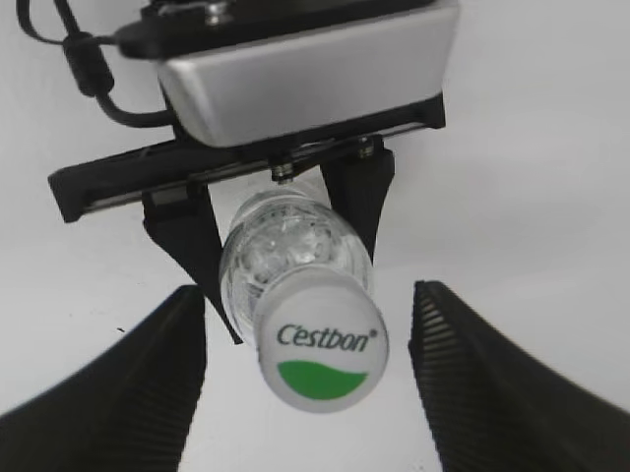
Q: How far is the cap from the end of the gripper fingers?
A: Around 2.0 centimeters to the cap.
